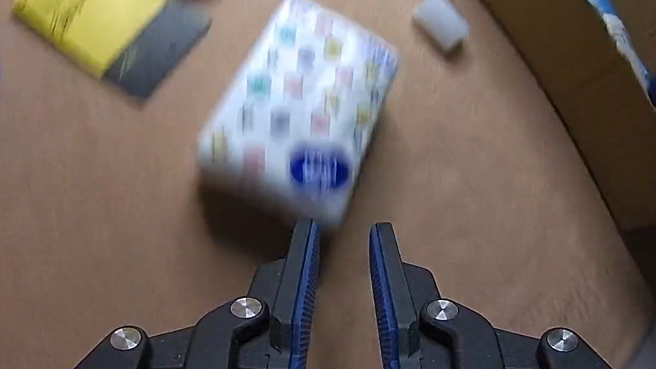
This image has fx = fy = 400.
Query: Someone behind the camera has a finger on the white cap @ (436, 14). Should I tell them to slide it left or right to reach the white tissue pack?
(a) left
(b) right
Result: a
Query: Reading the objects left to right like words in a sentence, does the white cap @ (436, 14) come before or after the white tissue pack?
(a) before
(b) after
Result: b
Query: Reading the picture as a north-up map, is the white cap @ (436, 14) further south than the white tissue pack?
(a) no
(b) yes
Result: a
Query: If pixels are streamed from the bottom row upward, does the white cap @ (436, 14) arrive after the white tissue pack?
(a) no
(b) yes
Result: b
